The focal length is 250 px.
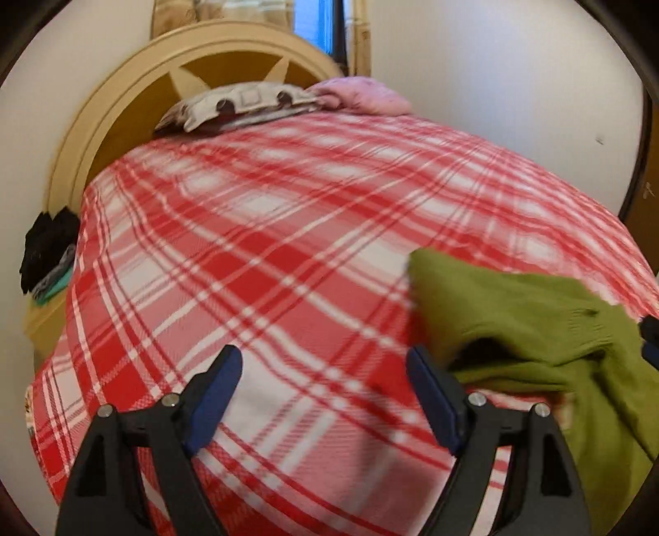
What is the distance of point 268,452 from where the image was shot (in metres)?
0.104

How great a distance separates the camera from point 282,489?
0.090m

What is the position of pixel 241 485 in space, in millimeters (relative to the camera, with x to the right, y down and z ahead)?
(-40, 100, 88)

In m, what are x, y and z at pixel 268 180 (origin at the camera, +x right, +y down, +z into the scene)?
(-0.082, -0.153, 0.359)

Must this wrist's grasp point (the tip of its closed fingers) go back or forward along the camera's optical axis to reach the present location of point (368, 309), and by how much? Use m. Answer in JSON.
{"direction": "forward", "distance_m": 0.054}

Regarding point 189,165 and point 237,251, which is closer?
point 237,251

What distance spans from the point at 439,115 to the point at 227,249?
2208 millimetres

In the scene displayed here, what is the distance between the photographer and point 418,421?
120mm

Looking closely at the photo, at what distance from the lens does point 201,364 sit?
0.139m

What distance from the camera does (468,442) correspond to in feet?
0.169

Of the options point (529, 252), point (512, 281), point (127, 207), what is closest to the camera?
point (512, 281)

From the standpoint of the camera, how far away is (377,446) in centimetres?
11.0

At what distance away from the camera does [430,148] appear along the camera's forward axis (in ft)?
1.857

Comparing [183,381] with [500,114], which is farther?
[500,114]

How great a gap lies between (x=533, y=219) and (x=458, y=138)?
27.04 inches

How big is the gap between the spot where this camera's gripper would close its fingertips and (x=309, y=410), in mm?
36

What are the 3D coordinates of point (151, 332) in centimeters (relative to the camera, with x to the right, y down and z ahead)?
(-12.7, 3.8, 15.4)

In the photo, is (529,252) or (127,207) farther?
(127,207)

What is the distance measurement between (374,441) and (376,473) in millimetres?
18

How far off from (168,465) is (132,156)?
3.208 ft

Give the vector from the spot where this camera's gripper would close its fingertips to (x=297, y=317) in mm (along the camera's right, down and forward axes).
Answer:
(-17, -10, 44)

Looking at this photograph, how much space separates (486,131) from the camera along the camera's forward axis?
1458mm

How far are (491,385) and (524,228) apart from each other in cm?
31.3

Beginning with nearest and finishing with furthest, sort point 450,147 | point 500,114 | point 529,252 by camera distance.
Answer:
point 529,252 < point 450,147 < point 500,114

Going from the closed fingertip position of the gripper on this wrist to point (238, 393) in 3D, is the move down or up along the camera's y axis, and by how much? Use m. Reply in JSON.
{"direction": "down", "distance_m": 0.029}

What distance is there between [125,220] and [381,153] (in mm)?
511

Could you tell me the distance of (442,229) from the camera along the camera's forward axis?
280mm
